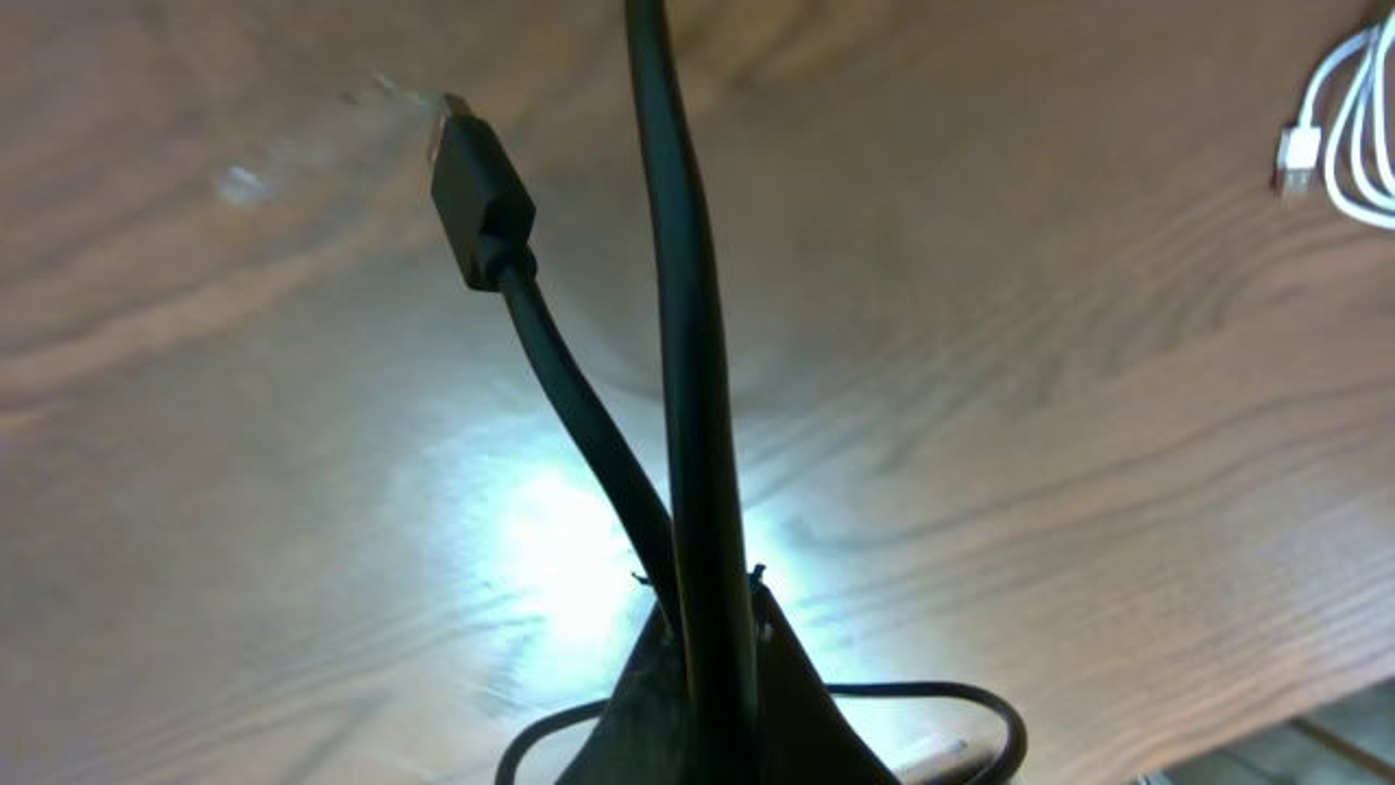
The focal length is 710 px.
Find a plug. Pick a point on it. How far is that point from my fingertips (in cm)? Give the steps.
Where the fingertips would meet: pixel (689, 649), depth: about 9.5 cm
Plug: pixel (1300, 140), depth: about 29.0 cm
Forward = object depth - fingertip depth = 29.0 - 9.5 = 19.5 cm
Right of the fingertips: about 25.3 cm
Down from the fingertips: about -13.8 cm
Total distance = sqrt(forward^2 + right^2 + down^2) = sqrt(19.5^2 + 25.3^2 + (-13.8)^2) = 34.8 cm
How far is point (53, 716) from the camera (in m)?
0.326
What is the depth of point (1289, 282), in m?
0.318
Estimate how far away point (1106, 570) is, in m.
0.367
